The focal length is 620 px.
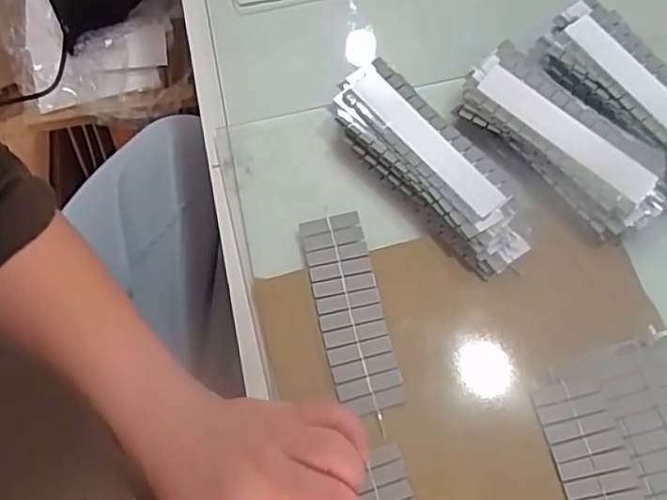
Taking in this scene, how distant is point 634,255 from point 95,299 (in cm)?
33.8

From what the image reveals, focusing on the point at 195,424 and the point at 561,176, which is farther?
the point at 561,176

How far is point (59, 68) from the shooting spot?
28.46 inches

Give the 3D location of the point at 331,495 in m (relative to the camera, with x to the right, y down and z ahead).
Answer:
(-0.001, 0.122, 0.306)

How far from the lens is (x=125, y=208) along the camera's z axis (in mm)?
540

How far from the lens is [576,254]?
0.40 m

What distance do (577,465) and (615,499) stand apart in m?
0.03

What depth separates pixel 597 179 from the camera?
388 mm

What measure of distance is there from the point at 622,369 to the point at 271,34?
1.531ft

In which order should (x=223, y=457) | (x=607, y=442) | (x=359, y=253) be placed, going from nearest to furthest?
(x=223, y=457)
(x=607, y=442)
(x=359, y=253)

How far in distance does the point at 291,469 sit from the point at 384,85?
0.822ft

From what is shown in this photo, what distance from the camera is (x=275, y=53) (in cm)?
65.5

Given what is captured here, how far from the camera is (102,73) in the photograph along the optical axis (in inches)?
28.70

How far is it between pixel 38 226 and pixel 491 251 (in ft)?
0.89

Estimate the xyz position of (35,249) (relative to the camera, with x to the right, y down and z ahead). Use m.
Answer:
(-0.169, 0.000, 0.351)

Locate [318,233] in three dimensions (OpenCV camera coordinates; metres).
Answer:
(-0.009, -0.011, 0.401)

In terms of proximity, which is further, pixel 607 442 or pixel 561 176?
pixel 561 176

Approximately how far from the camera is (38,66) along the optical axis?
2.428 ft

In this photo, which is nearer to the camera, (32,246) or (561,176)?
(32,246)

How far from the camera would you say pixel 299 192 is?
418 millimetres

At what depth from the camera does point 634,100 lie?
0.41m

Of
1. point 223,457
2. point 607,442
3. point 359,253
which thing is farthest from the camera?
point 359,253

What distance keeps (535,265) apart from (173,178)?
0.32m
